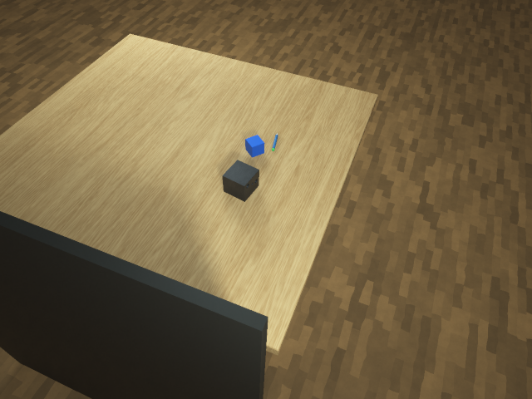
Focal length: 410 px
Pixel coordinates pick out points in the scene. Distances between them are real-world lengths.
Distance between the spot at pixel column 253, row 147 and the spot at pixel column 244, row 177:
15.1 cm
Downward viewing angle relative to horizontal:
49 deg
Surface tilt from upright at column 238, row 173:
90 deg
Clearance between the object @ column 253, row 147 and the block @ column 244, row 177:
8.6 cm
